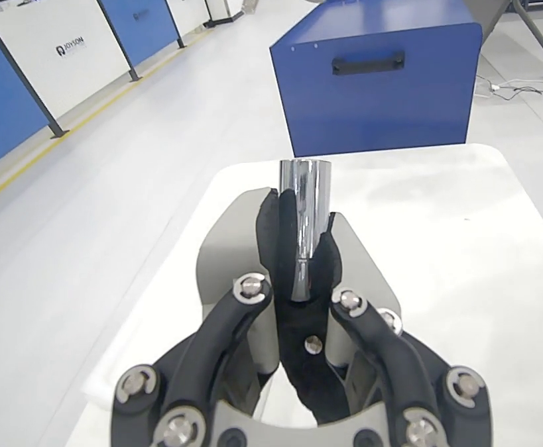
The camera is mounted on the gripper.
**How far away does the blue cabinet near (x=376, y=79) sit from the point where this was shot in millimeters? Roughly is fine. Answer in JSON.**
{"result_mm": 620}

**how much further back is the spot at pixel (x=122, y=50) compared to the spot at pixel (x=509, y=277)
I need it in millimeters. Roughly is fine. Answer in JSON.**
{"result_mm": 3582}

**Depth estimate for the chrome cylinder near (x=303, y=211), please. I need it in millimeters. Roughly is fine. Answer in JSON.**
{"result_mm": 117}

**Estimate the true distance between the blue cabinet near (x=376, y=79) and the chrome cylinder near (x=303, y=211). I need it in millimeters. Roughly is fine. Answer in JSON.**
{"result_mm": 613}

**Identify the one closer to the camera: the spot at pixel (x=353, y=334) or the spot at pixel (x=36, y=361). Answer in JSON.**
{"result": "spot at pixel (x=353, y=334)"}

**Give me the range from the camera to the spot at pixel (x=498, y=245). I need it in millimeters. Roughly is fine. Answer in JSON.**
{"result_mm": 411}

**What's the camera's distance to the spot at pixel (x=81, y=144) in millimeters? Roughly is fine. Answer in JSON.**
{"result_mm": 2886}

